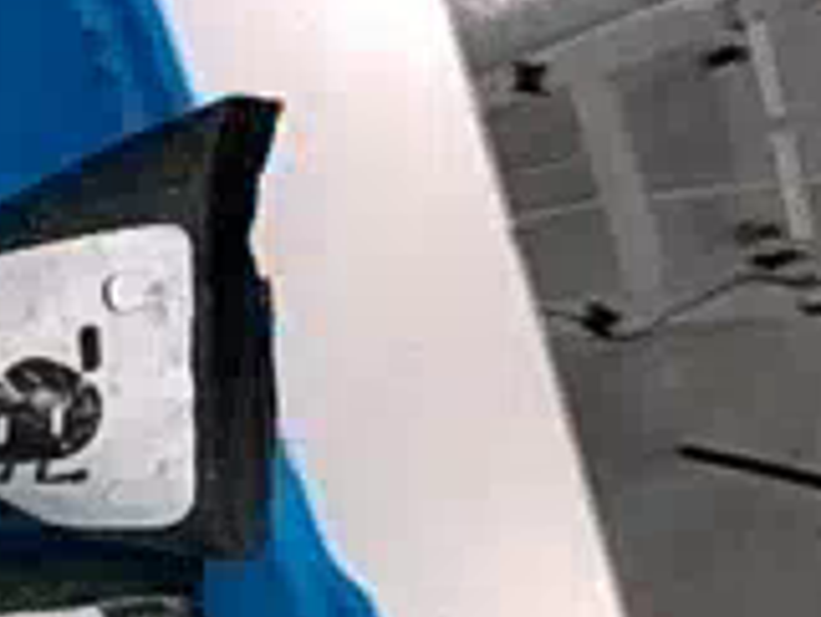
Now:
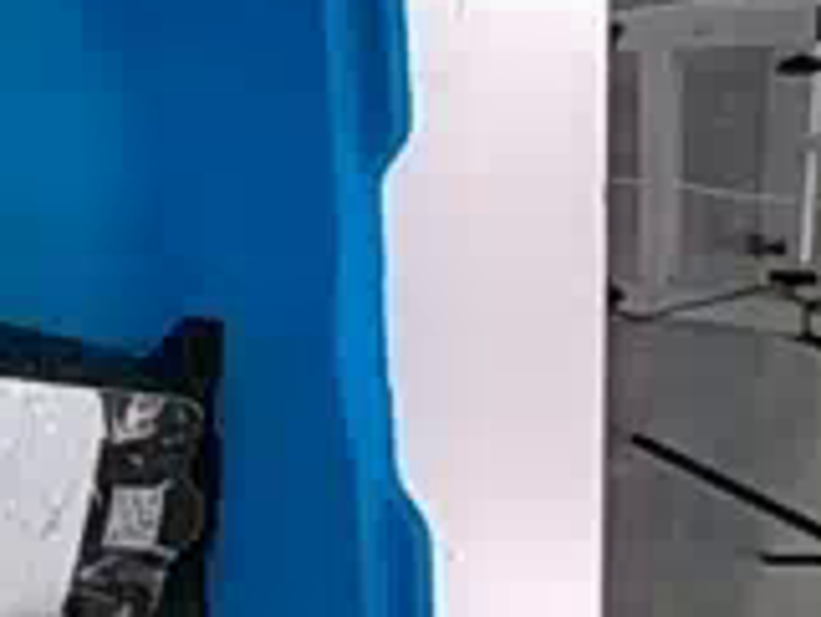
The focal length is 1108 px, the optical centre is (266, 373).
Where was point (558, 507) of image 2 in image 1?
[551, 545]
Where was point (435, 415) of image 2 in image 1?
[394, 486]
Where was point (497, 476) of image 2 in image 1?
[477, 530]
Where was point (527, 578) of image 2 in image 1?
out of view
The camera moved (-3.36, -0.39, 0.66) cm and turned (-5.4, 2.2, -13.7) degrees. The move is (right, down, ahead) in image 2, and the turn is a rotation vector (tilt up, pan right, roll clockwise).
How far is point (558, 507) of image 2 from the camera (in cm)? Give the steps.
In image 1: (551, 545)
Lens distortion: small
With the camera's turn undone = (551, 545) rotated by (5.4, -2.2, 13.7) degrees = (468, 495)
Disparity in x = 468 - 558 = -90 px
Pixels from centre = 468 - 266 = 202 px
Depth = (focal length · move right - pixels from centre · move ahead) / disparity = (1108 · (-3.36) - 202 · 0.66) / (-90) = (-3722.88 - 133.32) / (-90) = -3856.2 / (-90) = 42.8 cm
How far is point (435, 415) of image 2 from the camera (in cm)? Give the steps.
In image 1: (394, 486)
Lens distortion: small
With the camera's turn undone = (394, 486) rotated by (5.4, -2.2, 13.7) degrees = (333, 404)
Disparity in x = 333 - 435 = -102 px
Pixels from centre = 333 - 266 = 67 px
Depth = (focal length · move right - pixels from centre · move ahead) / disparity = (1108 · (-3.36) - 67 · 0.66) / (-102) = (-3722.88 - 44.22) / (-102) = -3767.1 / (-102) = 36.9 cm
